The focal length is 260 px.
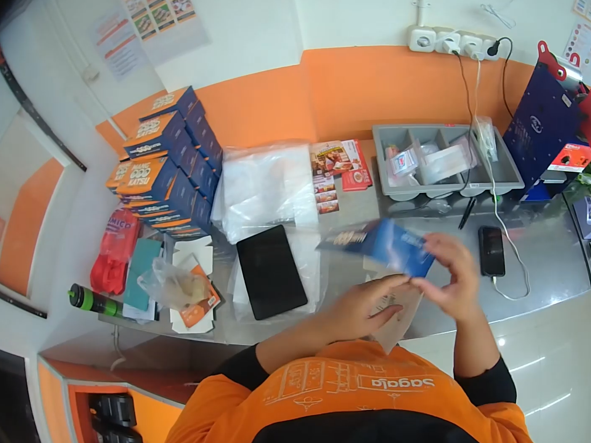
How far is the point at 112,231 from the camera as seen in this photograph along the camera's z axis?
89.9 cm

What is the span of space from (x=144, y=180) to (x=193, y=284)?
0.343m

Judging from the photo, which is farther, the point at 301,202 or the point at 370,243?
the point at 301,202

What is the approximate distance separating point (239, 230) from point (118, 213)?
63.2cm

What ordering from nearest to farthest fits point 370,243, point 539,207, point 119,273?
1. point 370,243
2. point 539,207
3. point 119,273

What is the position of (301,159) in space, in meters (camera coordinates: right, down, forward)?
(0.017, -0.210, 0.854)

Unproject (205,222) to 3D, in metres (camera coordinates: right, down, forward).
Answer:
(-0.315, 0.003, 0.863)

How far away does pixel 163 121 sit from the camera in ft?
2.011

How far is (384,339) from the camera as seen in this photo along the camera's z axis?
0.372 metres

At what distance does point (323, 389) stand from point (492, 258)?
643 mm

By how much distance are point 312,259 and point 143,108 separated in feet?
2.491

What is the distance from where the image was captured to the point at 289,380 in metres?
0.278

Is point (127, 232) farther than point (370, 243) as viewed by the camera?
Yes

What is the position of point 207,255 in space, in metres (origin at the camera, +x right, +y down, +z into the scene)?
(-0.299, 0.112, 0.824)

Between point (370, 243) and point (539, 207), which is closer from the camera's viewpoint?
point (370, 243)

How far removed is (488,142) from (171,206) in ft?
3.450

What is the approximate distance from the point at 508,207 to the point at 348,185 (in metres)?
0.603

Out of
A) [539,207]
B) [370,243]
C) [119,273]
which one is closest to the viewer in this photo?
[370,243]

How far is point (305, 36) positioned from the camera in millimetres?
644

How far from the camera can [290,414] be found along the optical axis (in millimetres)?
216

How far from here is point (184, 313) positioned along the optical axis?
2.450 feet

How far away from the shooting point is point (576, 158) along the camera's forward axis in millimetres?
384

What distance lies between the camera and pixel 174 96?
2.126 feet
